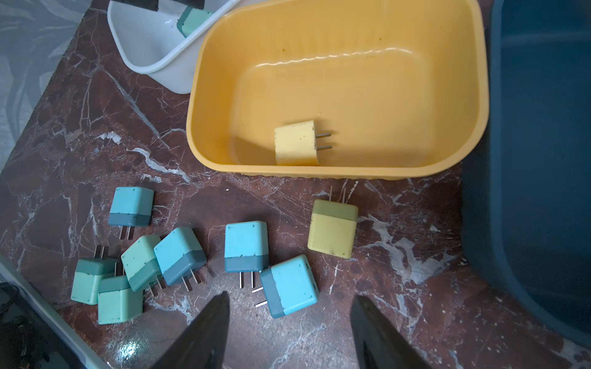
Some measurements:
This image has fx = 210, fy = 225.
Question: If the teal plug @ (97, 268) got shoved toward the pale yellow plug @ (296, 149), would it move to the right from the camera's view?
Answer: yes

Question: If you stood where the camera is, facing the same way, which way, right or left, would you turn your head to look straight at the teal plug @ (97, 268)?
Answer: left

